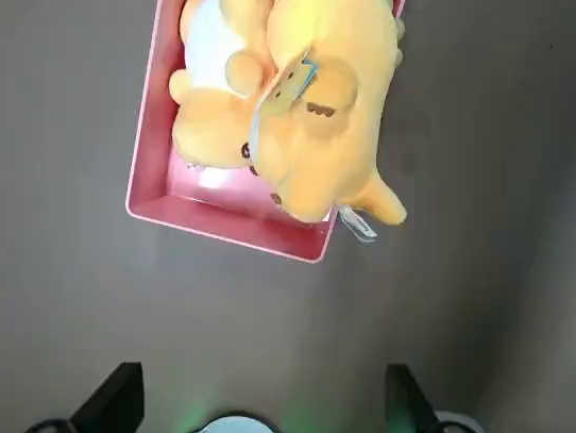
In this picture, how far from the camera is the spot at pixel (x=470, y=9) (inches)? Just the number.
=> 20.3
In this picture, how far from the camera is the box at (x=226, y=226) (inches)? Just the number.
=> 20.8
In this picture, how far from the camera is the spot at pixel (x=102, y=306) (inches)? Just the number.
=> 24.6
In this picture, how far from the camera is the spot at pixel (x=359, y=249) (inches)? Just the number.
=> 23.5
